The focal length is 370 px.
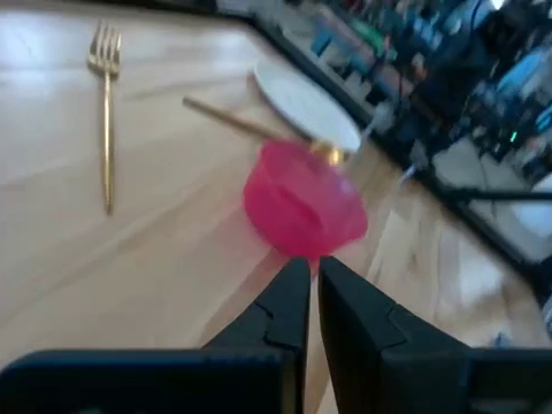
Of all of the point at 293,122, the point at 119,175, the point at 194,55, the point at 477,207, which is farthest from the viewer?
the point at 477,207

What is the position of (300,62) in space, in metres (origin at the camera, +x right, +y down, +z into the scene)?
(0.049, -0.281, 0.726)

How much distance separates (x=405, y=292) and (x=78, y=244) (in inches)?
12.65

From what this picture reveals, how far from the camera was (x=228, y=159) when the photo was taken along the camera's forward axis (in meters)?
0.368

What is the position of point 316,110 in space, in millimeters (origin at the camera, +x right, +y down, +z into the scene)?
(69, -161, 623)

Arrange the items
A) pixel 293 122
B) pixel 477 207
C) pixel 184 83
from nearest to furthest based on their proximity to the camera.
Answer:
pixel 184 83 → pixel 293 122 → pixel 477 207

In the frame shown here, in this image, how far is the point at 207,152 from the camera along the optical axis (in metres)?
0.355

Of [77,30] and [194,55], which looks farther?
[194,55]

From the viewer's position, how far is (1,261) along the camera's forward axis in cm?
18.6

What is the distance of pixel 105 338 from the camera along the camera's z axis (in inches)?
7.46

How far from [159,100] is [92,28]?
0.352 ft

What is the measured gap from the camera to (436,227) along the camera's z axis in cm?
59.5

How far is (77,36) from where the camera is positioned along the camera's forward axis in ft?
1.166

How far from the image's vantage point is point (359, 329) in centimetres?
6.8

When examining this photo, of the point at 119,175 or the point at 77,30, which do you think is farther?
the point at 77,30

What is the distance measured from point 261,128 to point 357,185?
15.8 cm

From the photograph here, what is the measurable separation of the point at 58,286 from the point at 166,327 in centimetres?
6.0

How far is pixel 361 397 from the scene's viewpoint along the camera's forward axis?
0.068 m

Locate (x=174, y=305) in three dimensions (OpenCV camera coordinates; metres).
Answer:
(-0.061, 0.059, 0.226)

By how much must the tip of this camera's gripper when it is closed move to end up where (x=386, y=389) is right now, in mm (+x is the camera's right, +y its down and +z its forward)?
(4, 8, -52)

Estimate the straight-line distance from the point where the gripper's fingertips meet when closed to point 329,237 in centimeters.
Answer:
19.8

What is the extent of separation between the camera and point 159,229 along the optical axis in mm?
258

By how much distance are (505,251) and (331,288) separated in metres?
0.747

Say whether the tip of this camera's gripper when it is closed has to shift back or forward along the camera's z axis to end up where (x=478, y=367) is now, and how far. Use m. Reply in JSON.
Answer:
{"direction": "back", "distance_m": 0.074}

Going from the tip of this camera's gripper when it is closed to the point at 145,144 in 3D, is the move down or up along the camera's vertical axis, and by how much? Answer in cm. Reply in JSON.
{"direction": "up", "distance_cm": 7.2}

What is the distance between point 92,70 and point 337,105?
491 millimetres

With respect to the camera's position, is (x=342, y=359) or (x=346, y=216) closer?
(x=342, y=359)
